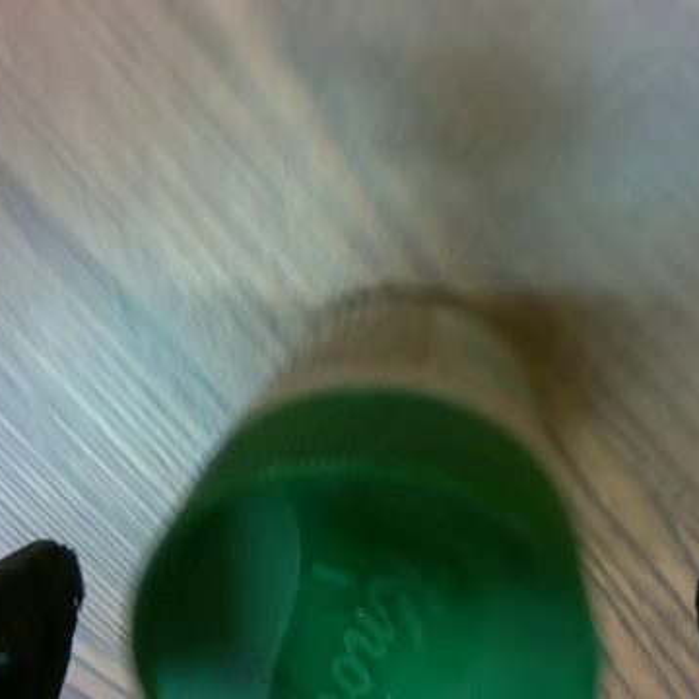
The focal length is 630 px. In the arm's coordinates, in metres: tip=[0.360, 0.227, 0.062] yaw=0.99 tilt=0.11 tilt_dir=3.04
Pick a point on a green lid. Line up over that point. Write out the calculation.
Green lid: at (364, 573)
Where the gripper would land: (398, 578)
Gap right in the image ≈ -0.004 m
Gap up in the image ≈ 0.003 m
Image right, in the arm's axes = (cos(yaw), sin(yaw)) = (cos(0.99), sin(0.99)) = (0.549, 0.836)
Image up, in the arm's axes = (-sin(yaw), cos(yaw)) = (-0.836, 0.549)
Move = gap right · image right + gap up · image up = -0.004 · (0.549, 0.836) + 0.003 · (-0.836, 0.549) = (-0.005, -0.002) m
New position = tip + move = (0.360, 0.227) + (-0.005, -0.002) = (0.355, 0.225) m
Length of the move = √((-0.005)² + (-0.002)²) = 0.005 m
Lined up to begin with (within 0.02 m)? 0.005 < 0.02, so yes
